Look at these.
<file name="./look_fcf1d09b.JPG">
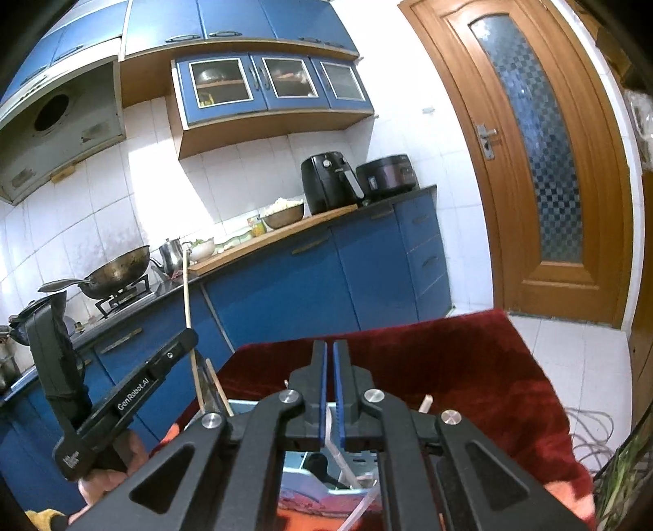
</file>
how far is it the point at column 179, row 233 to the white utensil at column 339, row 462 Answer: 112.9 cm
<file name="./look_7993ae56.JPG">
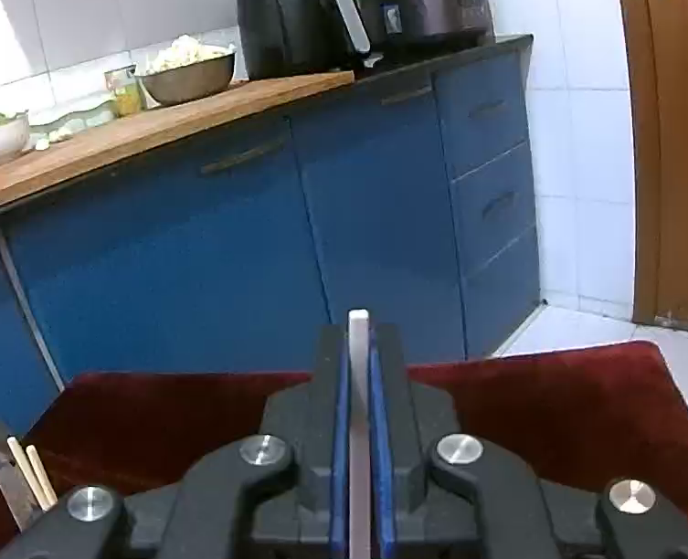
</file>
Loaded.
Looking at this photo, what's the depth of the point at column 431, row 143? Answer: 110.3 cm
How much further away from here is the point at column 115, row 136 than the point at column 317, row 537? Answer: 64.5 cm
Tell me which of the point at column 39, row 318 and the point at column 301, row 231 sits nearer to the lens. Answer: the point at column 39, row 318
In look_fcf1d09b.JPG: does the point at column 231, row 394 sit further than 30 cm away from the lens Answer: yes
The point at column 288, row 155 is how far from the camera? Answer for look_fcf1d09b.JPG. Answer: 127.7 cm
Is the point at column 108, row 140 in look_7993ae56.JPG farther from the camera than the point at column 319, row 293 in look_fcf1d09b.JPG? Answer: no
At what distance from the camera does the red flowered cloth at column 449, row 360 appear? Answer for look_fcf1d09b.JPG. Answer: 31.3 cm
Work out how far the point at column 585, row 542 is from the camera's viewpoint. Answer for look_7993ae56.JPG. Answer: 6.6 cm
